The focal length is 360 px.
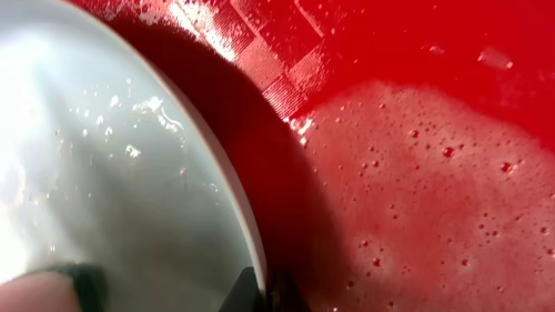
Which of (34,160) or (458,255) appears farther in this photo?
(34,160)

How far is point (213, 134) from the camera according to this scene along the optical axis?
101 mm

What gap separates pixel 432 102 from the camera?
0.079m

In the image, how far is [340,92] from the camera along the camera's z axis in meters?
0.086

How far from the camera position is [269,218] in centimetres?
9.9

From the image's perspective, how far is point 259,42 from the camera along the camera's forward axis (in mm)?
92

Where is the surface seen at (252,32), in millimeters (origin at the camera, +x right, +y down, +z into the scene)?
(-6, -32, 92)

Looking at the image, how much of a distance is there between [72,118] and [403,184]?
0.330 feet

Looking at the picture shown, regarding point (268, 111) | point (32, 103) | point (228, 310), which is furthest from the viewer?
point (32, 103)

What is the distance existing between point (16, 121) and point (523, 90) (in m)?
0.150

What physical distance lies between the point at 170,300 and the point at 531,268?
94 mm

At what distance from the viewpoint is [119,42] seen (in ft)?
0.334

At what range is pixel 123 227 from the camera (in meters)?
0.112

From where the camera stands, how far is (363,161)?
8.7 cm

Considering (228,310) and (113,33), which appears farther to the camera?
(113,33)

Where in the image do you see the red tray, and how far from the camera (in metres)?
[446, 74], 0.077 metres

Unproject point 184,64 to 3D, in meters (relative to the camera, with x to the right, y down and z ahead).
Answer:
(-0.026, -0.026, 0.101)

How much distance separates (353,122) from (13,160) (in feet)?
0.399
